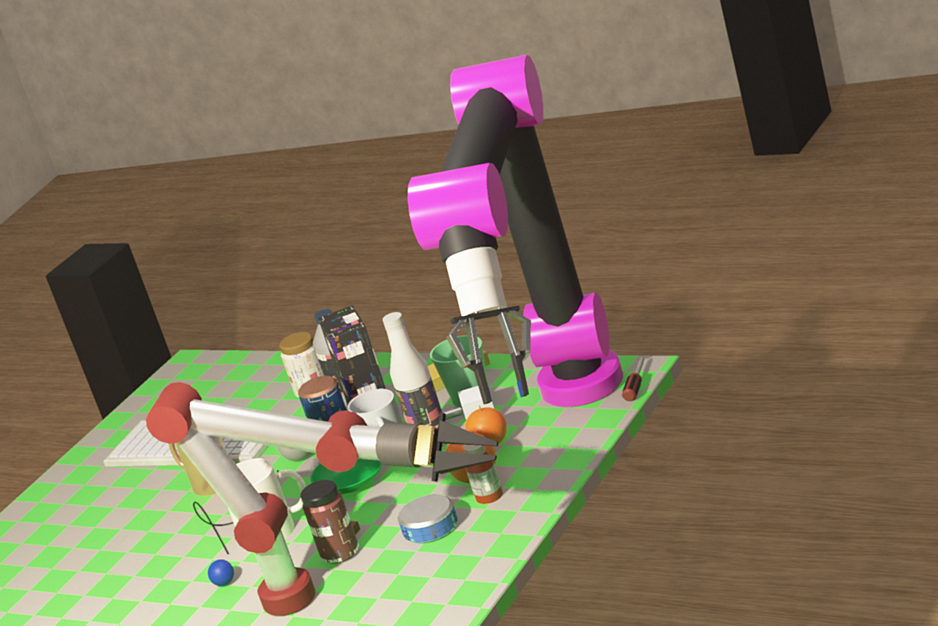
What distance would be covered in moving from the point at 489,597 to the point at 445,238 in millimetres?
499

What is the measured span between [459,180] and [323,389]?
0.577 m

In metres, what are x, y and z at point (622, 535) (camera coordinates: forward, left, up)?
(4.161, -0.318, -0.460)

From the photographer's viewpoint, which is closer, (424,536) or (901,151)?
(424,536)

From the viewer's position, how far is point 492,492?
117.98 inches

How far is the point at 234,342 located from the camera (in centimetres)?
553.8

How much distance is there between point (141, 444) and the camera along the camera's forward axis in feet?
11.323

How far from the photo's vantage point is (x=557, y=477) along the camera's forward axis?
3.017 meters

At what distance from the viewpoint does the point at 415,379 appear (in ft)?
10.288

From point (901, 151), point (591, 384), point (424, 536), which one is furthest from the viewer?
point (901, 151)

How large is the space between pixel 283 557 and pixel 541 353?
569 millimetres

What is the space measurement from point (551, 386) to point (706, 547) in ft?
3.198

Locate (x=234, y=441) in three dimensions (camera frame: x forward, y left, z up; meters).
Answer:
(3.370, 0.392, -0.216)

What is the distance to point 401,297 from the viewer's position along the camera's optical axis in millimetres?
5504

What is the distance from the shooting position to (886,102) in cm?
580.2

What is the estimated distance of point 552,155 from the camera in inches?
241.42

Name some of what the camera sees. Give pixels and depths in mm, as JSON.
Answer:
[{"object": "bottle", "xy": [484, 478], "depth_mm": 2984}, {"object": "can", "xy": [427, 518], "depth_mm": 2943}]

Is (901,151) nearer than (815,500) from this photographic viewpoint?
No
